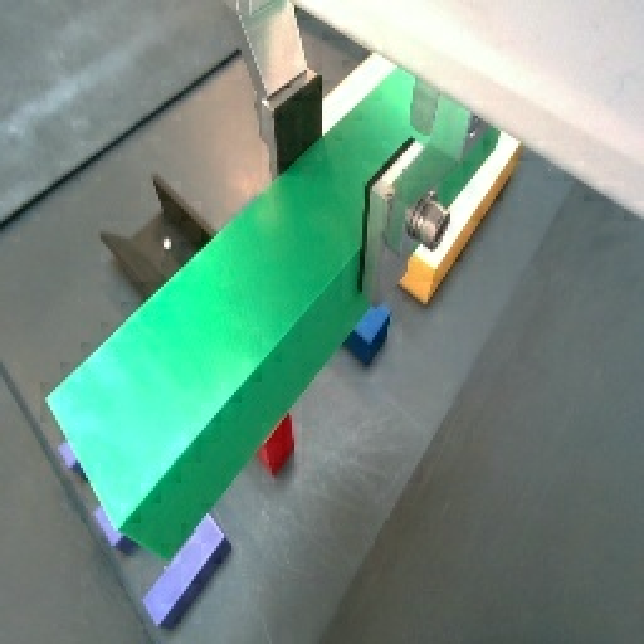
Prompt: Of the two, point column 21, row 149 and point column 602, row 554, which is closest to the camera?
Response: Point column 602, row 554

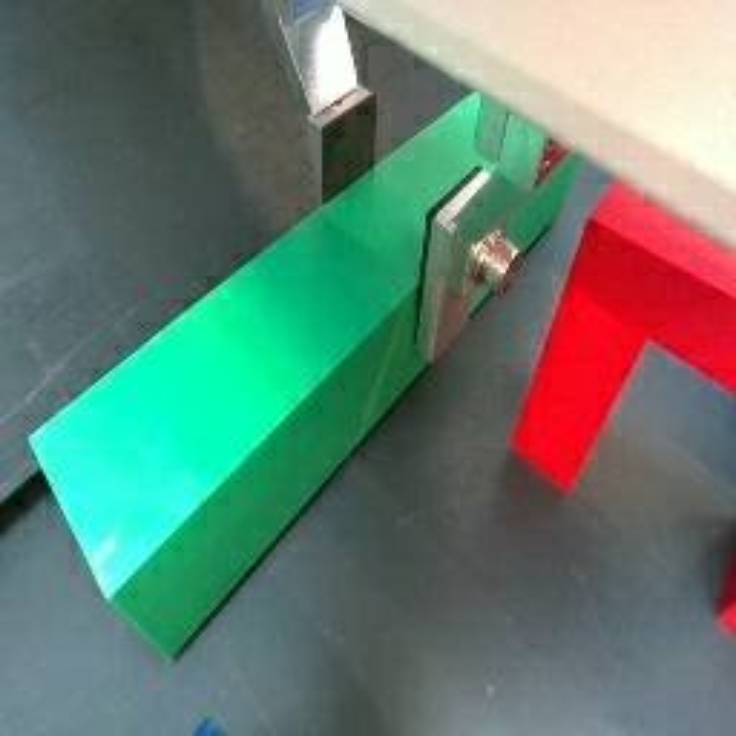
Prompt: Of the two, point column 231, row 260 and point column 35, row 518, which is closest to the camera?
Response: Point column 35, row 518

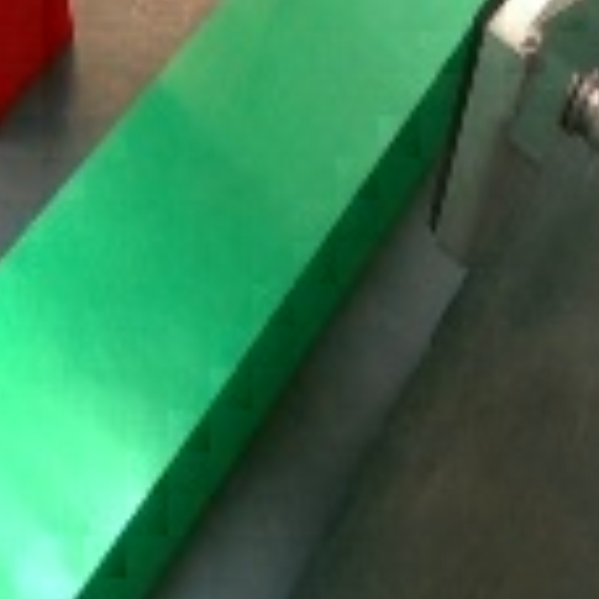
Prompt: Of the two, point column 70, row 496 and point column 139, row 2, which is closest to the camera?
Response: Point column 70, row 496

